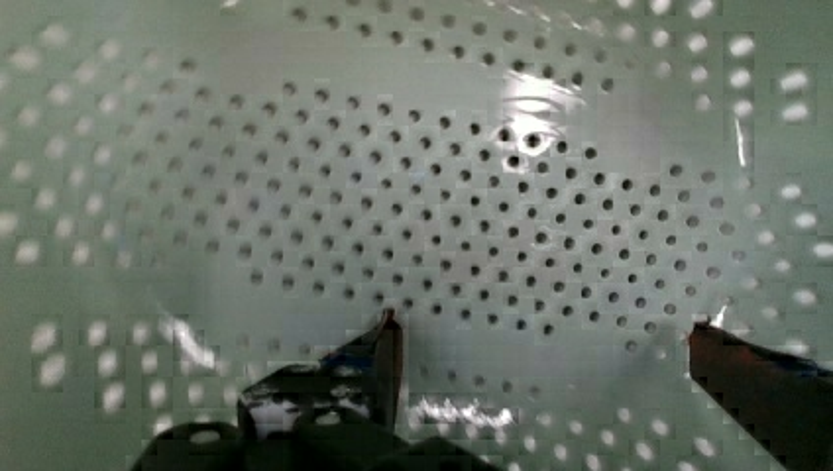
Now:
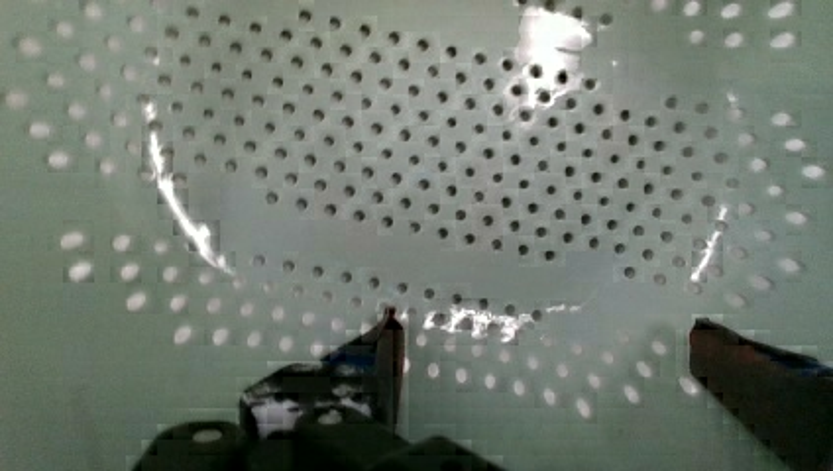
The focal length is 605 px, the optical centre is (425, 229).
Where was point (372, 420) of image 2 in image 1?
on the gripper
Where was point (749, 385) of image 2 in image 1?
on the gripper
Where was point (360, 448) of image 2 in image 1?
on the gripper
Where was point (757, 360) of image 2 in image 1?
on the gripper
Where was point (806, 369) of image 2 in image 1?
on the gripper
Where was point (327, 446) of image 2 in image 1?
on the gripper
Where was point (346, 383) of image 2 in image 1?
on the gripper
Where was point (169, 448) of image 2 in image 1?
on the gripper
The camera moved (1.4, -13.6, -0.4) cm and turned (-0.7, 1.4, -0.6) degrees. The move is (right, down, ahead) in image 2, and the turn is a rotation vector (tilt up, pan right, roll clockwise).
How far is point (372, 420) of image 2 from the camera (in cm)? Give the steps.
Same point in image 1: it moves with the camera, so can't triangulate
Estimated depth ≈ 10.3 cm
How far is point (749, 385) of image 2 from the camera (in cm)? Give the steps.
Same point in image 1: it moves with the camera, so can't triangulate
Estimated depth ≈ 14.2 cm
